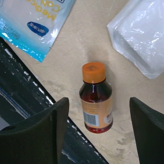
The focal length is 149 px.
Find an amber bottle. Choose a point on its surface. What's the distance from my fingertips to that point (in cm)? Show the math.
Where the fingertips would meet: at (99, 99), depth ≈ 15.0 cm
Amber bottle: at (96, 99), depth ≈ 18.5 cm
Forward = object depth - fingertip depth = 18.5 - 15.0 = 3.5 cm
Right of the fingertips ≈ -0.4 cm
Down from the fingertips ≈ 0.3 cm
Straight-line distance = √(forward² + right² + down²) = √(3.5² + (-0.4)² + 0.3²) = 3.5 cm
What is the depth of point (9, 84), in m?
0.236
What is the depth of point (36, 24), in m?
0.171
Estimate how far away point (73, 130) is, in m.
0.284
